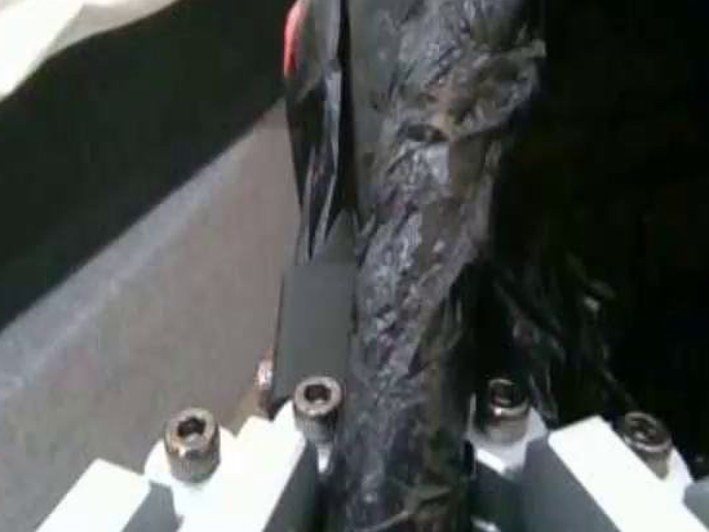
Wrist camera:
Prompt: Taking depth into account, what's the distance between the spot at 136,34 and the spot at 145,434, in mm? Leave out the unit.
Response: 219

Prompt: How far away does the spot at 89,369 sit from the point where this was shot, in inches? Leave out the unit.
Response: 15.9

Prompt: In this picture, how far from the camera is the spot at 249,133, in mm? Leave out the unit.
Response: 526

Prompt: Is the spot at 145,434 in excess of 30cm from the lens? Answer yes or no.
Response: Yes

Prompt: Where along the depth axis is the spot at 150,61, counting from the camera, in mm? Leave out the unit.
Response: 394

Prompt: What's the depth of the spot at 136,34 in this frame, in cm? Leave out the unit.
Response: 37.6

